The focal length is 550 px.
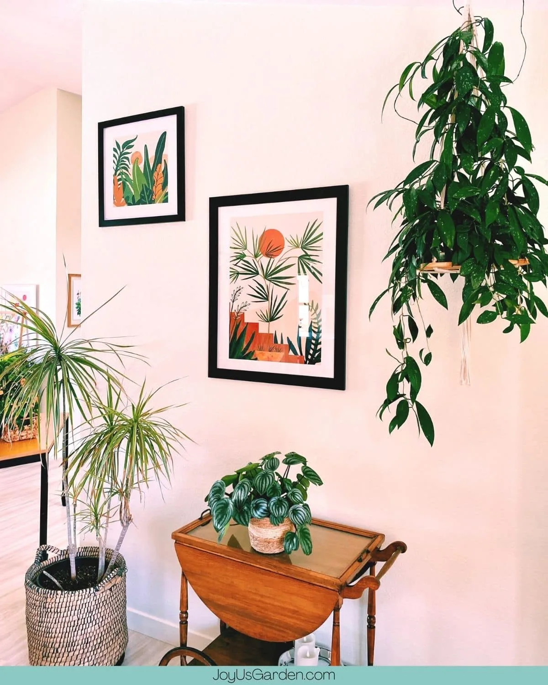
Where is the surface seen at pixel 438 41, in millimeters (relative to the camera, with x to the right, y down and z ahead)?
(495, -907, 1671)

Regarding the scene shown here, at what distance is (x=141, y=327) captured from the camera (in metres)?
2.31

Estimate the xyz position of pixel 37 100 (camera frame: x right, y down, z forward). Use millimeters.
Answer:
(-2050, -2093, 4797)

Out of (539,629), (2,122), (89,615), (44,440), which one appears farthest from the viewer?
(2,122)

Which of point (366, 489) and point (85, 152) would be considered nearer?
point (366, 489)

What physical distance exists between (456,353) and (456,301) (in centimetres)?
16

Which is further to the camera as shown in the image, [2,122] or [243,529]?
[2,122]

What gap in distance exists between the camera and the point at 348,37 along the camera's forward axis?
1.81 meters

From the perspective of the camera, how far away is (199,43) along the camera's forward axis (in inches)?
82.7

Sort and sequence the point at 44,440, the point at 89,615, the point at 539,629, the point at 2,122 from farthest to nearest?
the point at 2,122, the point at 44,440, the point at 89,615, the point at 539,629

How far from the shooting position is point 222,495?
1702 mm

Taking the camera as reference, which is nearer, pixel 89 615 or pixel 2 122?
pixel 89 615

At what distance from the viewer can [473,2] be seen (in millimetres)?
1571

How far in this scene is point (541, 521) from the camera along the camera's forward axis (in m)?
1.60

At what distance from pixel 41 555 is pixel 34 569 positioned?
89 millimetres

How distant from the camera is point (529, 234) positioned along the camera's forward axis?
48.1 inches

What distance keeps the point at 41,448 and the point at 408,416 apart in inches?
59.4

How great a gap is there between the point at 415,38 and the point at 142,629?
8.03 ft

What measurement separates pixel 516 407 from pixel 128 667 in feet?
5.42

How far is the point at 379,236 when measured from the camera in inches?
70.4

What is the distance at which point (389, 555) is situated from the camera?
5.57ft

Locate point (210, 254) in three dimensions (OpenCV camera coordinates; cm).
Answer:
(-24, -33, 209)

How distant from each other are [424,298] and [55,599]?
1.62 meters
